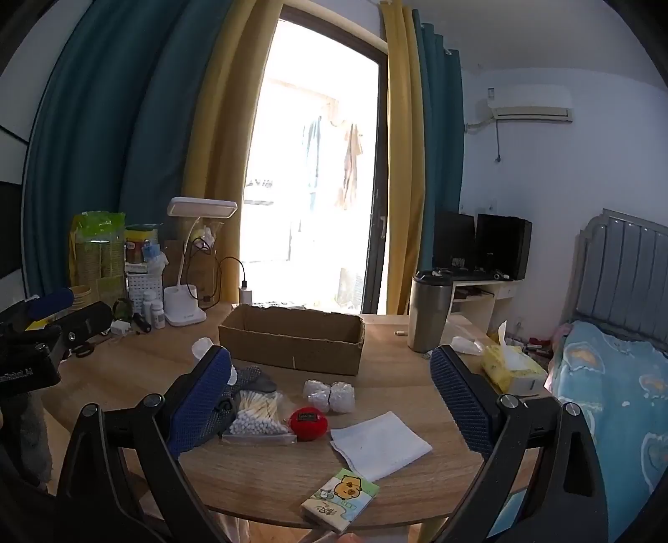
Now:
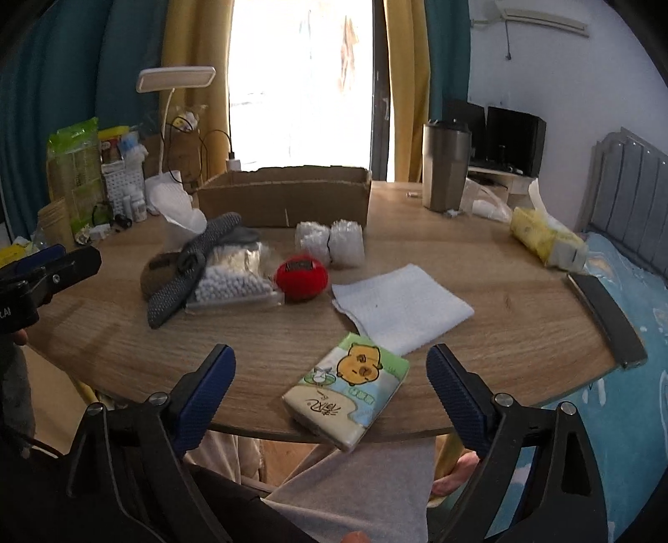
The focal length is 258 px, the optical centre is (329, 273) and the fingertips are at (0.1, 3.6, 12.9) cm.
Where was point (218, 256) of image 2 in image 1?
[246, 401]
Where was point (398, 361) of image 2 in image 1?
[371, 486]
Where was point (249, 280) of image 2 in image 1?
[271, 424]
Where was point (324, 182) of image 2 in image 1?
[326, 341]
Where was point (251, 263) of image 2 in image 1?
[271, 409]
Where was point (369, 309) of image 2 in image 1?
[356, 449]
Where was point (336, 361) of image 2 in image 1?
[333, 486]
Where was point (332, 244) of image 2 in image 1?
[331, 400]
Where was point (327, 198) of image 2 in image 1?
[327, 352]
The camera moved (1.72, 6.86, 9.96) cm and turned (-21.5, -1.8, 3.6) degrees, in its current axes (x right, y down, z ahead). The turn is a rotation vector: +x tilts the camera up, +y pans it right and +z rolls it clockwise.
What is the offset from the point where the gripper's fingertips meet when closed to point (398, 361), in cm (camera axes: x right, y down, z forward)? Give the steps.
Same point in image 1: (371, 486)
Lens distortion: too large to triangulate
Depth ≈ 14.3 cm
Right of the camera ≈ 4.1 cm
Down from the camera ≈ 5.2 cm
Offset = (right, down, depth) - fingertips = (4.1, 5.2, 14.3) - (0.1, 3.6, 12.9) = (4.0, 1.6, 1.4) cm
Would closing now pinch that exact spot? no
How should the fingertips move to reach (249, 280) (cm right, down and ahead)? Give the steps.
Same point in image 1: (271, 424)
Lens distortion: too large to triangulate
Depth ≈ 21.3 cm
Right of the camera ≈ -6.8 cm
Down from the camera ≈ 0.6 cm
Offset = (right, down, depth) - fingertips = (-6.8, 0.6, 21.3) - (0.1, 3.6, 12.9) = (-6.9, -3.0, 8.4) cm
Would closing now pinch that exact spot? no
